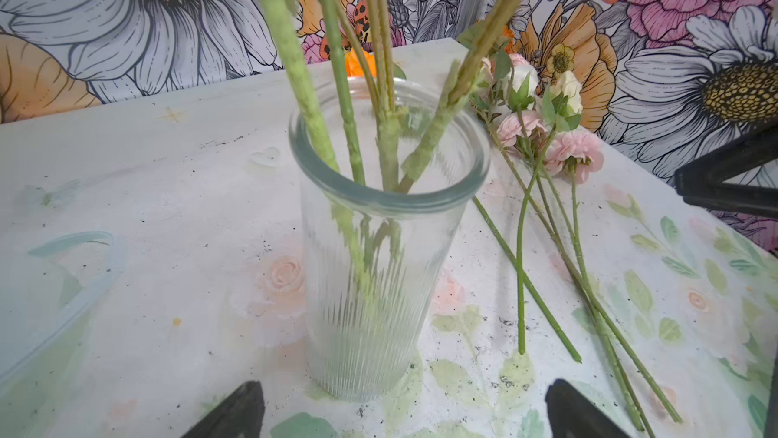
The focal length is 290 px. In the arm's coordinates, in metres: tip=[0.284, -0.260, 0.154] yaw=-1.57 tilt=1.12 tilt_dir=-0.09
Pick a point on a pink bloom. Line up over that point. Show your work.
Pink bloom: pixel (579, 145)
Going straight down, the gripper lands at: (371, 437)
Gap right in the picture ≈ 0.260 m
Gap up in the picture ≈ 0.313 m
Picture right, in the arm's axes = (cos(yaw), sin(yaw)) = (cos(-1.57), sin(-1.57)) = (0.001, -1.000)
Picture up, in the arm's axes = (-sin(yaw), cos(yaw)) = (1.000, 0.001)
Move = gap right × picture right + gap up × picture up = 0.260 × (0.001, -1.000) + 0.313 × (1.000, 0.001) = (0.313, -0.260) m
New position = tip + move = (0.284, -0.260) + (0.313, -0.260) = (0.597, -0.520) m
Length of the move = √(0.313² + (-0.260)²) = 0.407 m
Lined up to begin with (within 0.02 m)? 0.407 ≥ 0.02, so no
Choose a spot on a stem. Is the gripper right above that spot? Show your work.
Stem: pixel (504, 246)
Going straight down, the gripper lands at: (371, 437)
Gap right in the picture ≈ 0.142 m
Gap up in the picture ≈ 0.175 m
Picture right, in the arm's axes = (cos(yaw), sin(yaw)) = (cos(-1.57), sin(-1.57)) = (0.001, -1.000)
Picture up, in the arm's axes = (-sin(yaw), cos(yaw)) = (1.000, 0.001)
Move = gap right × picture right + gap up × picture up = 0.142 × (0.001, -1.000) + 0.175 × (1.000, 0.001) = (0.175, -0.142) m
New position = tip + move = (0.284, -0.260) + (0.175, -0.142) = (0.459, -0.402) m
Length of the move = √(0.175² + (-0.142)²) = 0.225 m
Lined up (within 0.02 m)? 0.225 ≥ 0.02, so no
